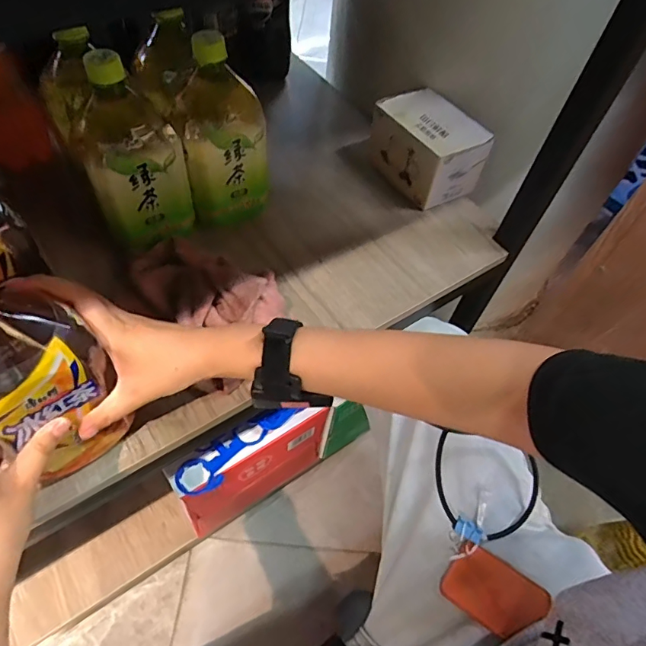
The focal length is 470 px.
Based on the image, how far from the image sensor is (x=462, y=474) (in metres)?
0.462

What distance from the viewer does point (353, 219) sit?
604mm

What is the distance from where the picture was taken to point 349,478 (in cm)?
83.3

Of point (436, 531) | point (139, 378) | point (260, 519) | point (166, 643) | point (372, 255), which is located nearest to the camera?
point (139, 378)

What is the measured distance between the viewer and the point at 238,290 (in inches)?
17.80

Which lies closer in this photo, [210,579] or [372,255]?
[372,255]

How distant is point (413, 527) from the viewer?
0.465m

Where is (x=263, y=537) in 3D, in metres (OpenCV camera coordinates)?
(-0.097, 0.352, 0.766)

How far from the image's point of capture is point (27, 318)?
0.291m

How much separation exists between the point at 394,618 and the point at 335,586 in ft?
1.099

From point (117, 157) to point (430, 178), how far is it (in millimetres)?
359

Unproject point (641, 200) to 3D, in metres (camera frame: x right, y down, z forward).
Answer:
(0.388, -0.149, 0.569)

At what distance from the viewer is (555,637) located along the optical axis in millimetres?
299

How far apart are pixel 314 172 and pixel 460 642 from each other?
56.9cm

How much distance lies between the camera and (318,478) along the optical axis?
0.837 m

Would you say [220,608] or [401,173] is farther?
[220,608]

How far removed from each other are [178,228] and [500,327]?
2.512 feet

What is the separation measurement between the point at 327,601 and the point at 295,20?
2.023 meters

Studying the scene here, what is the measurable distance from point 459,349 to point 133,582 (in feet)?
2.034

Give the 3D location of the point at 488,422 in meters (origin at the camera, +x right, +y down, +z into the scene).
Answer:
(0.108, 0.065, 0.304)

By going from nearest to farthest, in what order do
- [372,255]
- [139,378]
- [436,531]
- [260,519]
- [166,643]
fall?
[139,378]
[436,531]
[372,255]
[166,643]
[260,519]

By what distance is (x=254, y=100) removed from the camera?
493 mm

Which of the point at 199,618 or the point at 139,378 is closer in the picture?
the point at 139,378
